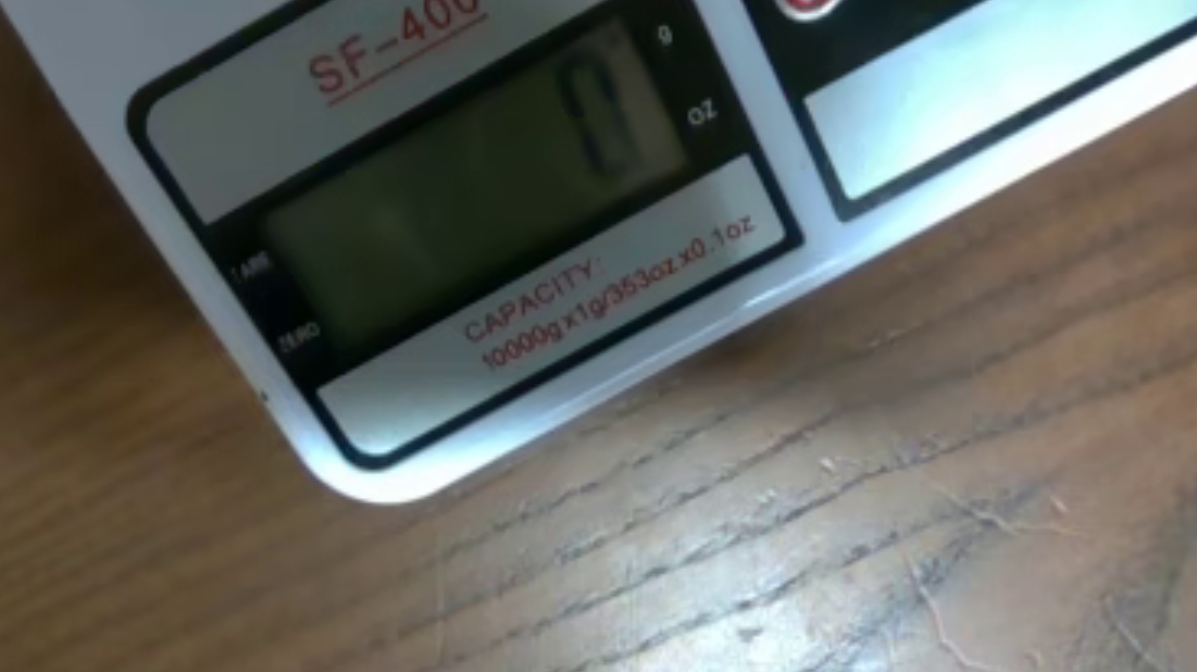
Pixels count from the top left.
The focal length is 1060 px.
- Could the gripper sweep through the whole left half of the photo and hit the display?
- Yes
- A puck slides from the display horizontally toward the left border of the image. Will it go over the image's central vertical line?
- No
